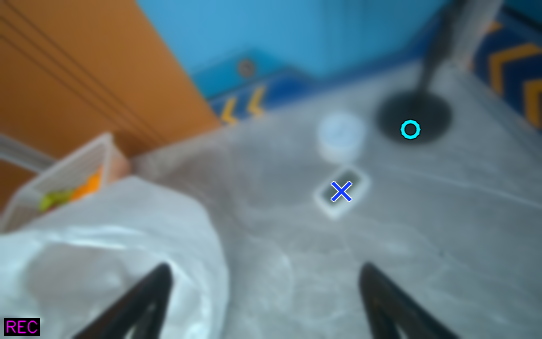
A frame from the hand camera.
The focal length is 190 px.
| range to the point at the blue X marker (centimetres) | 31.0 |
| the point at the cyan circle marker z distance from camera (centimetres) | 33.5 |
